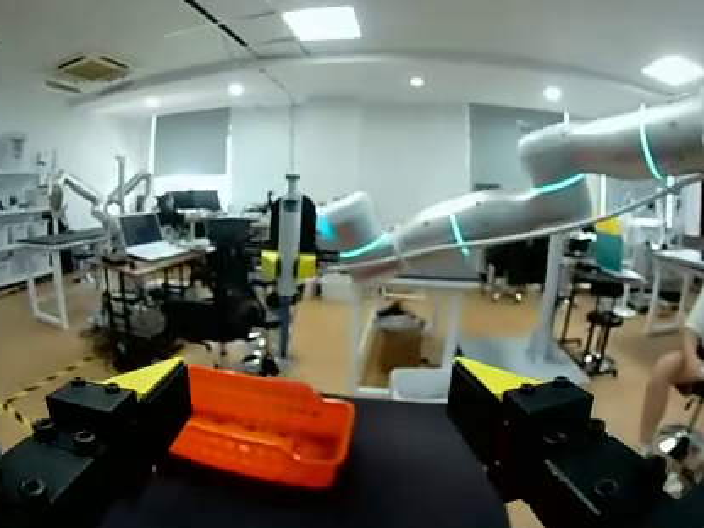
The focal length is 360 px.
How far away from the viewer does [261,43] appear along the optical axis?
2.97 meters

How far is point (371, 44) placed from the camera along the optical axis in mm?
3111

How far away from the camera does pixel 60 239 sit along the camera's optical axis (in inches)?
93.47

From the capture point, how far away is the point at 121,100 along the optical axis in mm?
3939

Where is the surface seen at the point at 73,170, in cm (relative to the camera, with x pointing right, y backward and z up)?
(-403.1, -394.4, 129.6)

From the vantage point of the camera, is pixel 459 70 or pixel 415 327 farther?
pixel 459 70

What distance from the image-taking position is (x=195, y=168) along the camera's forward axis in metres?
5.46

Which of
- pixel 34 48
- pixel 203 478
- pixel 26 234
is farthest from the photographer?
pixel 26 234

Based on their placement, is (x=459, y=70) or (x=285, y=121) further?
(x=285, y=121)

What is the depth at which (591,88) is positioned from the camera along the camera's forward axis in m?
3.25

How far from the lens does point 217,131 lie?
5.29 meters

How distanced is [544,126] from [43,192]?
727.9 centimetres

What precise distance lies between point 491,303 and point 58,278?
14.198 feet

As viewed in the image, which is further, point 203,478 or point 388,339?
point 388,339

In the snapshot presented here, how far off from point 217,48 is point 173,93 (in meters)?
1.50

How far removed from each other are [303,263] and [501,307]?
375.5 centimetres

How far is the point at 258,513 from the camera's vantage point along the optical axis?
36.1cm

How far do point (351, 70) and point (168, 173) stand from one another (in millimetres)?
3799

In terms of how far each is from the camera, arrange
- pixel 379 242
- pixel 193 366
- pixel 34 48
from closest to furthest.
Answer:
pixel 193 366 < pixel 379 242 < pixel 34 48

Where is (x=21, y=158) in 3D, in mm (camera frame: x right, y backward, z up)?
(-4067, -2878, 1218)

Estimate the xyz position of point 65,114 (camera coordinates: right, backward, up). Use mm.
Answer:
(-4084, -3589, 2081)

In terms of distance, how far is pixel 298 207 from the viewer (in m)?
0.41

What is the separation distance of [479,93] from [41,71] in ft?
18.28
